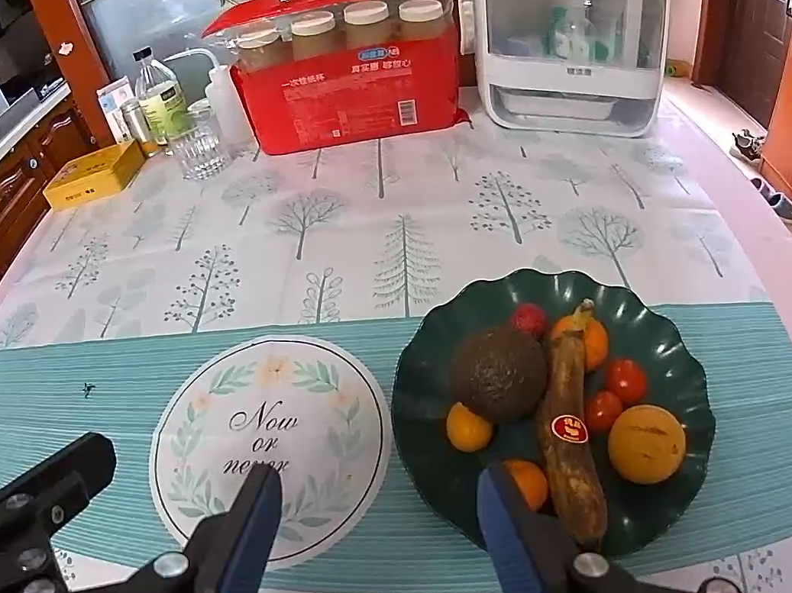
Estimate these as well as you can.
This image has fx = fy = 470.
The camera is separated from the avocado at 498,369 by 27.7 cm.
From the viewpoint of this photo, the yellow fruit at 646,446 is 25.0 cm away.
The avocado at 498,369 has a width of 6.1 cm.
Between the yellow fruit at 646,446 and the avocado at 498,369, the distance is 10.7 cm.
